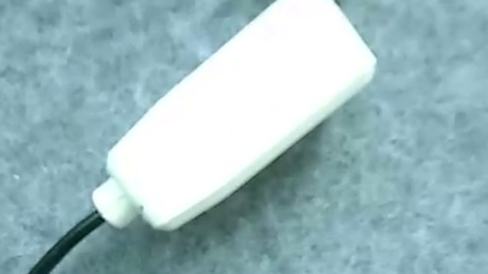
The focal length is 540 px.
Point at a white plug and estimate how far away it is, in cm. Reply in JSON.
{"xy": [298, 63], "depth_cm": 9.4}
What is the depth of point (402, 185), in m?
0.121
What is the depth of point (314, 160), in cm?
12.1
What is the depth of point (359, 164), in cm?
12.1
